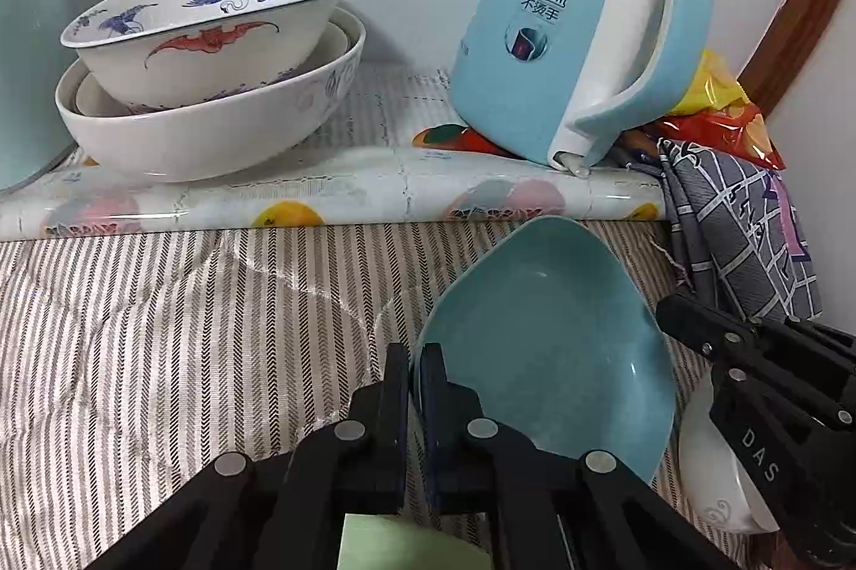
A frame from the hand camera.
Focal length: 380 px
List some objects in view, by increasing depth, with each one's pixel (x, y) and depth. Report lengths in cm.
1. white patterned bowl: [221, 136], 14.6 cm
2. red yellow plastic bag: [449, 137], 26.7 cm

